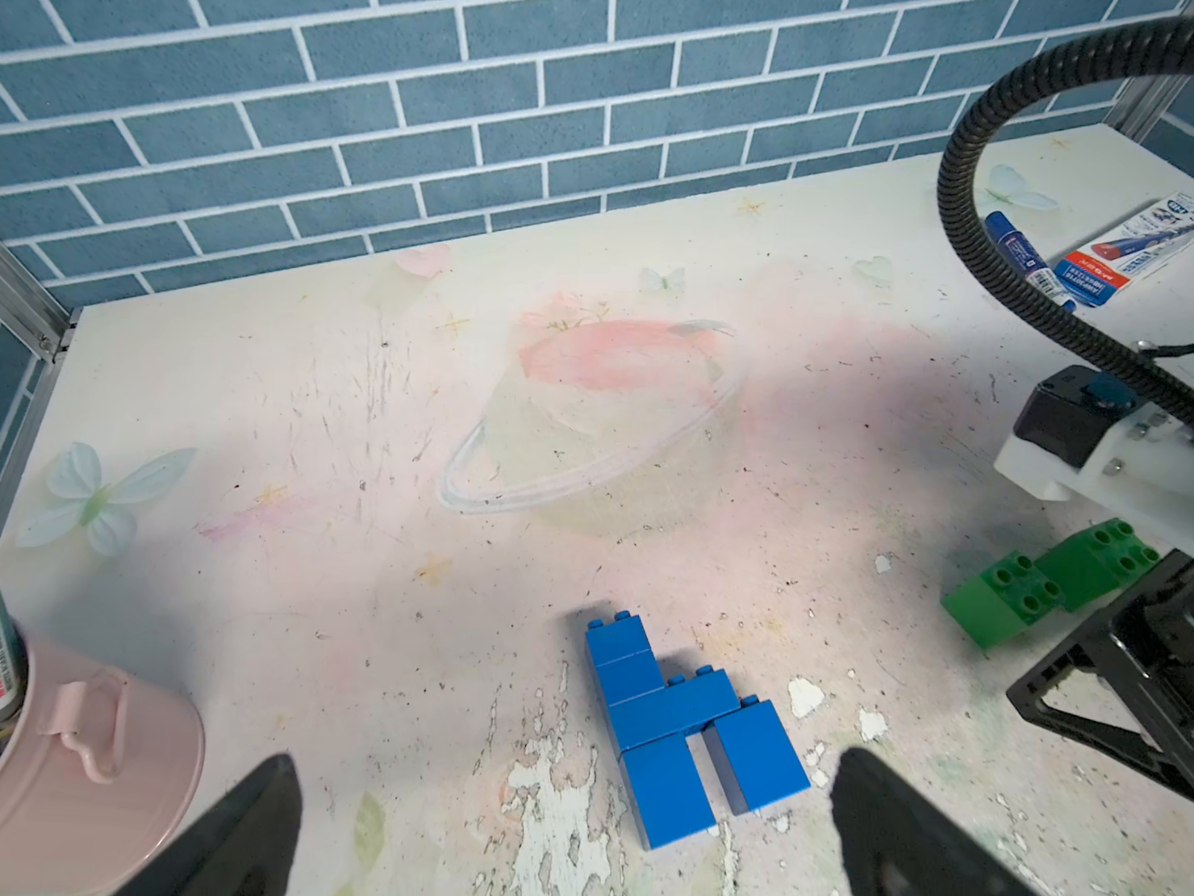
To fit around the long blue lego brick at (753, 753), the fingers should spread 4 cm.
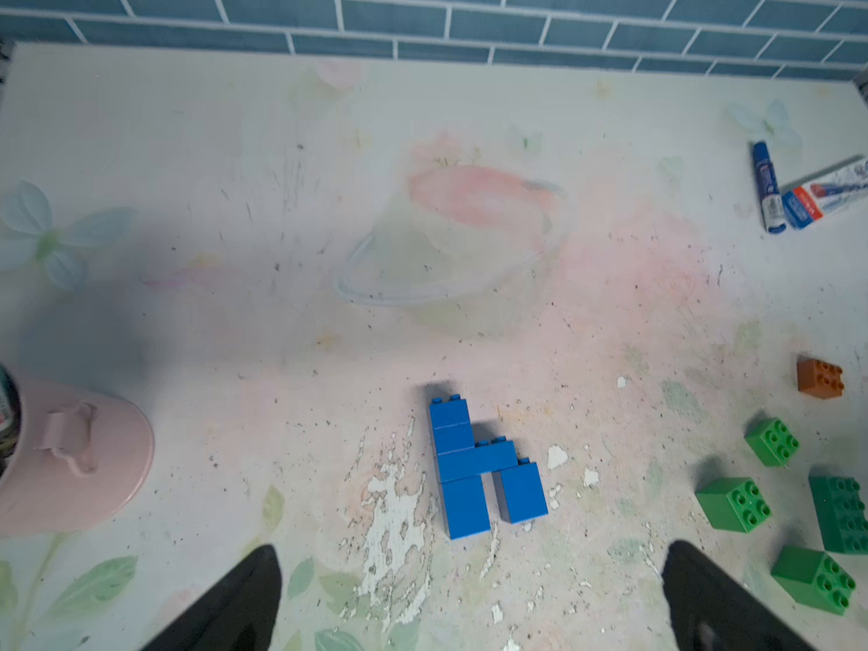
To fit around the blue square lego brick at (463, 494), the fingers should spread 3 cm.
